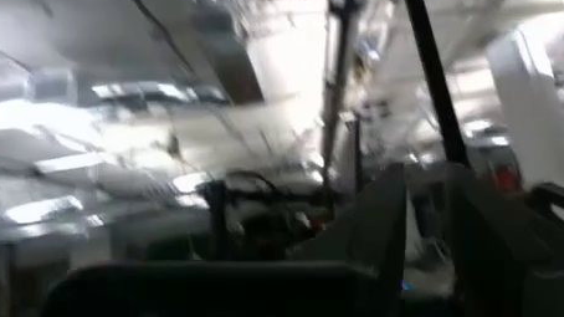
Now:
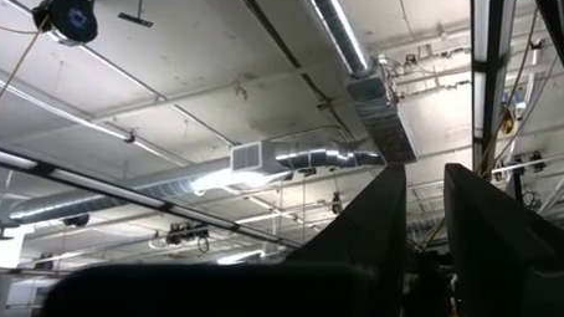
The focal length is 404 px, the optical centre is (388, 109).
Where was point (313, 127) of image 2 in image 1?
[144, 58]
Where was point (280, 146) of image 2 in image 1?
[97, 77]
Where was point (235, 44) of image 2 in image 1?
out of view
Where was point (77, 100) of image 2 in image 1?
out of view
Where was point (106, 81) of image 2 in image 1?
out of view
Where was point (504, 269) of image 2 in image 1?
on the gripper
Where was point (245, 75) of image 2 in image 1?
out of view
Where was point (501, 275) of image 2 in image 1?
on the gripper
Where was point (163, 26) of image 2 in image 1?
out of view
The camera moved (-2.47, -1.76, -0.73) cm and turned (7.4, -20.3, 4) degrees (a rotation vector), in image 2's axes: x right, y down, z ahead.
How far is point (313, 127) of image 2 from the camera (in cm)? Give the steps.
Same point in image 1: (144, 58)
Lens distortion: small
Corrected for the turn = (144, 58) rotated by (-7.4, 20.3, -4) degrees = (311, 124)
Disparity in y = 124 - 127 = -3 px, too small to triangulate
Depth ≈ 287.6 cm
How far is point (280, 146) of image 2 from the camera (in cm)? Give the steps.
Same point in image 1: (97, 77)
Lens distortion: small
Corrected for the turn = (97, 77) rotated by (-7.4, 20.3, -4) degrees = (277, 143)
Disparity in x = 277 - 280 = -3 px, too small to triangulate
Depth ≈ 301.4 cm
